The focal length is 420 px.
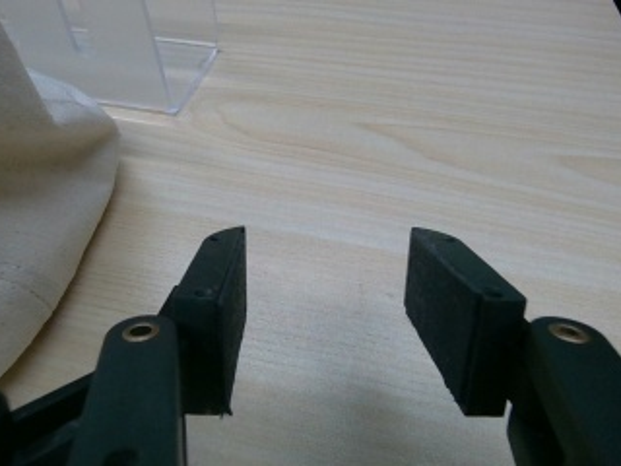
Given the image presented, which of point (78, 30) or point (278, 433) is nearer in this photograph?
point (278, 433)

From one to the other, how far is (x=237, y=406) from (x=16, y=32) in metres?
0.189

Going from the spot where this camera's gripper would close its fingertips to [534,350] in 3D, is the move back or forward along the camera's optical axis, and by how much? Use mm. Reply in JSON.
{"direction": "back", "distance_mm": 48}

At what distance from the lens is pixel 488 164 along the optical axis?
0.184 meters

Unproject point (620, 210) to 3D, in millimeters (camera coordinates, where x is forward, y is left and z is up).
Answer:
(169, -120, 9)

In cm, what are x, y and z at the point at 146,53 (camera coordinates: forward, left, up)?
(17.8, 7.1, 7.7)

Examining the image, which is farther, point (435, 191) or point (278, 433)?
point (435, 191)

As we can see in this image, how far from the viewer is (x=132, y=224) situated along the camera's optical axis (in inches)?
6.24

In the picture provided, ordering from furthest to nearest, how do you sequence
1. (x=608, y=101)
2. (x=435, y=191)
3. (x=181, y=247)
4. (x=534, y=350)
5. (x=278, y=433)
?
(x=608, y=101), (x=435, y=191), (x=181, y=247), (x=278, y=433), (x=534, y=350)

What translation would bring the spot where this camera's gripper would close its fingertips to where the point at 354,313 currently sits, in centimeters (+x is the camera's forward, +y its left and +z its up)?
(2.6, -1.1, -2.0)

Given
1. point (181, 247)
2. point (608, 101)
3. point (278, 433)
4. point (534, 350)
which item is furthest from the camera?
point (608, 101)

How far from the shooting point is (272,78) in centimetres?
22.2

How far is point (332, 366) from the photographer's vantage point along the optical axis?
127mm

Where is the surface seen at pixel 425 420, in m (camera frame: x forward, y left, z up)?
(0.119, -0.032, -0.052)

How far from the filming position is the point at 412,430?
11.7 cm

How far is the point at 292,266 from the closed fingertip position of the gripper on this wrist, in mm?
38

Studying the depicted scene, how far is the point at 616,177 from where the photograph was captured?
0.181m

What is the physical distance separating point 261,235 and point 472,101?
130 mm

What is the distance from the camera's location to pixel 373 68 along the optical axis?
9.01 inches

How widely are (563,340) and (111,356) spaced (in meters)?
0.067

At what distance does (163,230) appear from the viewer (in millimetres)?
157

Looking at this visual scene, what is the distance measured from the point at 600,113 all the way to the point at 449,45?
0.086 metres

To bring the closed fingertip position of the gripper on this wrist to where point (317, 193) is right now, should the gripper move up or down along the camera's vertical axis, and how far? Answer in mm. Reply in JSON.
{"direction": "up", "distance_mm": 23}

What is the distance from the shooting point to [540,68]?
0.231m

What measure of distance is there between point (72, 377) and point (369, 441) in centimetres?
8.8

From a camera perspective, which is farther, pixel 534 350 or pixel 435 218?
pixel 435 218

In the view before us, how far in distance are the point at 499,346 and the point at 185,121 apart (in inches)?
6.78
